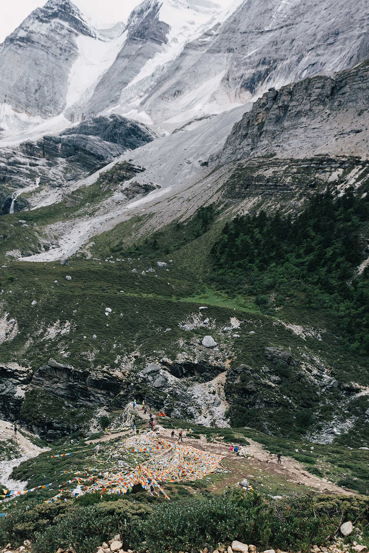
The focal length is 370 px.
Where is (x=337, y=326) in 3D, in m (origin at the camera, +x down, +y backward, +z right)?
(5.80, -40.80, 16.67)

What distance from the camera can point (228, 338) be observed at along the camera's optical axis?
3738cm

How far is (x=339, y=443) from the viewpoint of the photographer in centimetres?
2553

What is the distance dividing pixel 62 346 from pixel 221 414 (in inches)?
665

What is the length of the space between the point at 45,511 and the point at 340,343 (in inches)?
1427

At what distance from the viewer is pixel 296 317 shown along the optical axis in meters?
42.2

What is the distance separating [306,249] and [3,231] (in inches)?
2242

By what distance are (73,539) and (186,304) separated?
125 ft

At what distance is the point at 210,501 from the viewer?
729cm

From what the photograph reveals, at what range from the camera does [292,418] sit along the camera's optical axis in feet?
93.5

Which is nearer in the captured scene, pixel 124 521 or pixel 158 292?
pixel 124 521

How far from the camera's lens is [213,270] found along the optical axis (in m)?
57.0

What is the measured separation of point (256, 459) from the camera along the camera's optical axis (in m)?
16.4

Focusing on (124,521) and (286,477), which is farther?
(286,477)

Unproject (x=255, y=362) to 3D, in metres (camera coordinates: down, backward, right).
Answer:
(8.12, -33.34, 6.45)

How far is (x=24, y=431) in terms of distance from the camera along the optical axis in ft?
90.5

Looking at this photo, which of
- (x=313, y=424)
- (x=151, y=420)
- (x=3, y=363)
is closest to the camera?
(x=151, y=420)

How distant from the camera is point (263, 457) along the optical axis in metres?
17.3

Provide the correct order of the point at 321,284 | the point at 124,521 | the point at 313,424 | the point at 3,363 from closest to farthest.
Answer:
1. the point at 124,521
2. the point at 313,424
3. the point at 3,363
4. the point at 321,284

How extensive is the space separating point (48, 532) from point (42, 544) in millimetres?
359

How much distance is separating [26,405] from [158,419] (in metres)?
13.7

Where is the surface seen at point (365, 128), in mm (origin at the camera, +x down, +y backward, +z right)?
(-21586, -63756, 27760)

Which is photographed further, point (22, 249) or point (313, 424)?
point (22, 249)
